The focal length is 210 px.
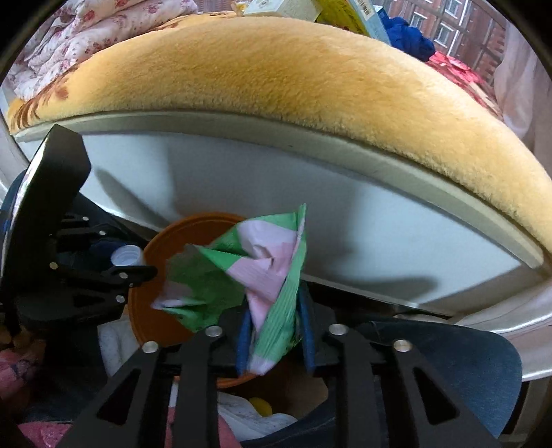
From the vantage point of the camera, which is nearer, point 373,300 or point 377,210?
point 377,210

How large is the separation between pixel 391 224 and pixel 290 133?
152 mm

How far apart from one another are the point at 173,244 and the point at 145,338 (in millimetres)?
150

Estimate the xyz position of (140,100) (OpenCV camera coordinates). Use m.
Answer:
(-0.105, -0.107, 0.111)

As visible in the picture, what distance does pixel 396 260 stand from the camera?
0.276m

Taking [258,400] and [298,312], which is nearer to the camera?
[298,312]

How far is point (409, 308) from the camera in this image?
0.442 meters

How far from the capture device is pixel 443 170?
9.8 centimetres

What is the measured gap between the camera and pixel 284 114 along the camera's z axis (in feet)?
0.354

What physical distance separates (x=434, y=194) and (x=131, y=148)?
332 millimetres

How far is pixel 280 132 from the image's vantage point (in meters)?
0.129

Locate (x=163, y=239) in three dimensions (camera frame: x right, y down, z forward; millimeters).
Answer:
(-171, 0, 283)

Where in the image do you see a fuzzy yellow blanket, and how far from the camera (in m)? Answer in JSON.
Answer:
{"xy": [293, 69], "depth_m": 0.087}

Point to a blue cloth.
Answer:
(410, 37)

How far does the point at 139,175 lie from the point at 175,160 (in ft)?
0.367

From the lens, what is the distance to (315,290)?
1.562 feet

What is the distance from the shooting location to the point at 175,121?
0.136m

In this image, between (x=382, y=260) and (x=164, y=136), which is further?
(x=382, y=260)

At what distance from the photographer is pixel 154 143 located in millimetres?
195

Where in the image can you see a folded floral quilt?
(69,45)
